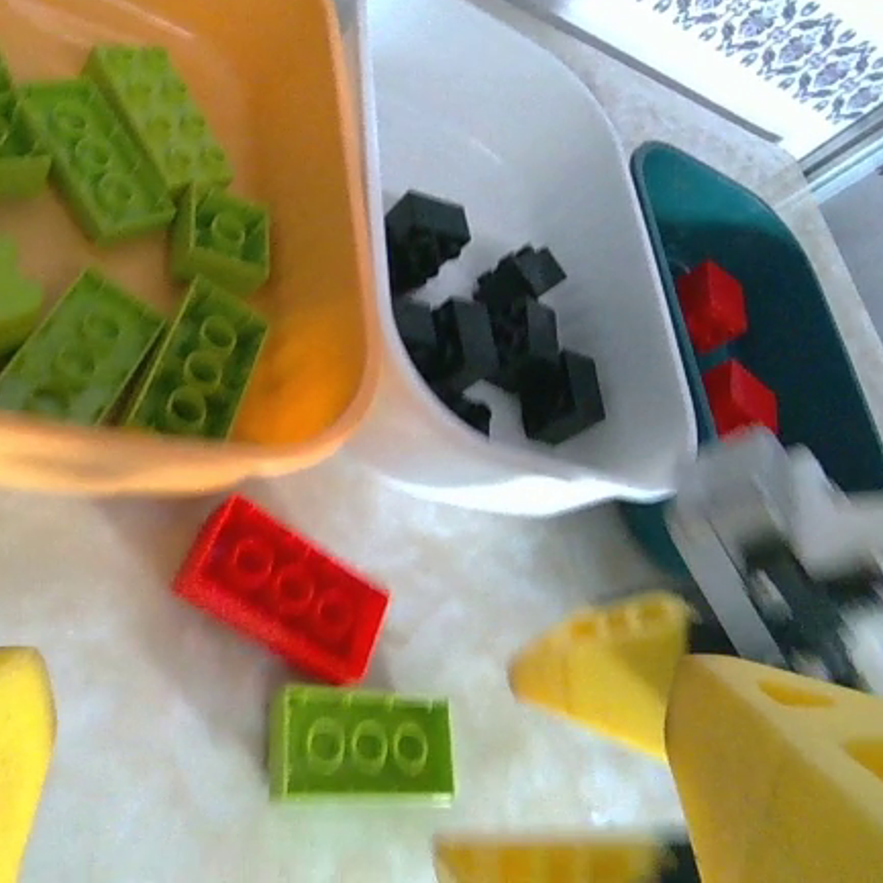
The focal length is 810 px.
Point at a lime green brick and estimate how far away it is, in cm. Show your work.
Position in the image: (361, 743)
Opposite edges: (361, 797), (362, 689)
Apparent span = sqrt((362 - 361)**2 + (797 - 689)**2) = 108 px
Physical span ~ 3.2 cm
Depth = focal length * physical span / apparent span = 810 * 3.2 / 108 = 24.0 cm
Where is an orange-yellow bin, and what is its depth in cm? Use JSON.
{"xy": [304, 213], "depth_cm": 29.7}
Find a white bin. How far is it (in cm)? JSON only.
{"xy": [531, 131], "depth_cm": 43.1}
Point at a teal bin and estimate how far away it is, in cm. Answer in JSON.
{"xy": [796, 310], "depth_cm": 48.3}
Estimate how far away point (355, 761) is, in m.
0.247
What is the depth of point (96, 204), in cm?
28.0
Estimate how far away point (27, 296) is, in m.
0.226
